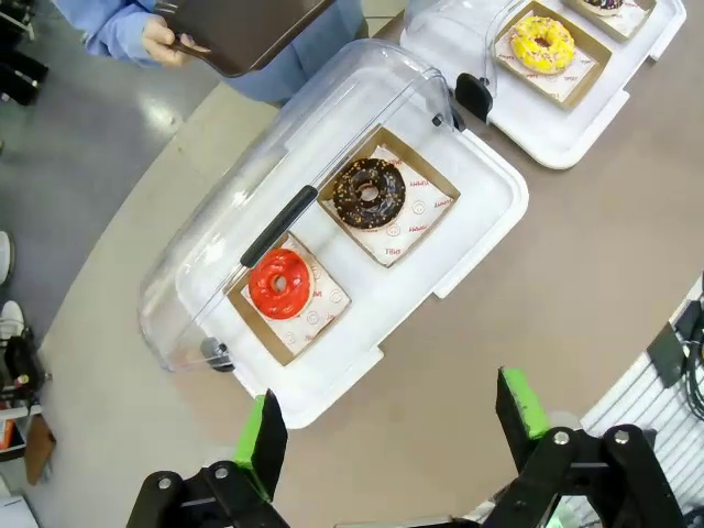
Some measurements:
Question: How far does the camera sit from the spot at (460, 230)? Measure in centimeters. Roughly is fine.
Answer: 49

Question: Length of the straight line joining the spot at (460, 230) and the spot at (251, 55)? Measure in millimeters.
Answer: 333

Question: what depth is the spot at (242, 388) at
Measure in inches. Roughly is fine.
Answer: 20

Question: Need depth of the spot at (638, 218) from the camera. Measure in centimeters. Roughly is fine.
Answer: 47

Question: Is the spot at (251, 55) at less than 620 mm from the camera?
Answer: yes

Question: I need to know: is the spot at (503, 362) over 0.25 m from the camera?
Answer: yes

